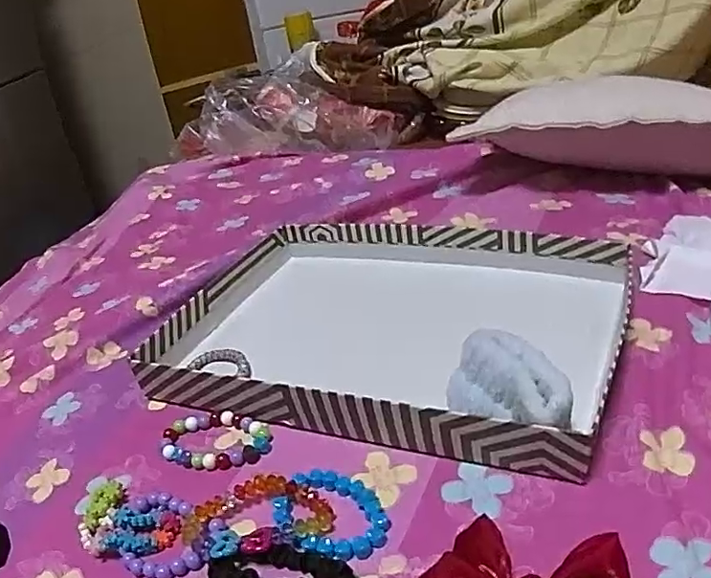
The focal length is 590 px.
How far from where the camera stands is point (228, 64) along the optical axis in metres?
1.464

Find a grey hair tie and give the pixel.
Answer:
(223, 357)

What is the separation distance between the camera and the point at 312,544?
10.72 inches

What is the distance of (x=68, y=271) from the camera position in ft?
2.457

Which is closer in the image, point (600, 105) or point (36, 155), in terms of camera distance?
point (600, 105)

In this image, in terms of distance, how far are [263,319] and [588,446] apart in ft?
1.010

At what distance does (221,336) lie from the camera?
487mm

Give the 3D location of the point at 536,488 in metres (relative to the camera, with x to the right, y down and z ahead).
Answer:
(0.096, 0.103, 0.285)

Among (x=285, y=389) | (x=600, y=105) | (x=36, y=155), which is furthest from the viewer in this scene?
(x=36, y=155)

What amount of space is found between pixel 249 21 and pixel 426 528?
4.629 ft

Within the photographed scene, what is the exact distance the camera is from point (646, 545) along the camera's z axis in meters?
0.236

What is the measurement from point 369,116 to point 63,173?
0.964 metres

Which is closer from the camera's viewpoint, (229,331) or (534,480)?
(534,480)

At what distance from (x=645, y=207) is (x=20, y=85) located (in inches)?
58.17

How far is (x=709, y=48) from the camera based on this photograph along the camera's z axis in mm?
849

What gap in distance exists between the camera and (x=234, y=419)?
0.379 m

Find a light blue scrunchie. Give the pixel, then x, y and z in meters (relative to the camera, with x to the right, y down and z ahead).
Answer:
(510,385), at (0.081, 0.049, 0.296)

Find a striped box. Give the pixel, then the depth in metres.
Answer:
(352, 425), 0.336 metres

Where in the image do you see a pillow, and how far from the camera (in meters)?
(649, 126), 0.556 meters

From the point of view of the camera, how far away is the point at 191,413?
1.331 feet

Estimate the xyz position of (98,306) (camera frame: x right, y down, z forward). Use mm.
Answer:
(-290, 7, 622)
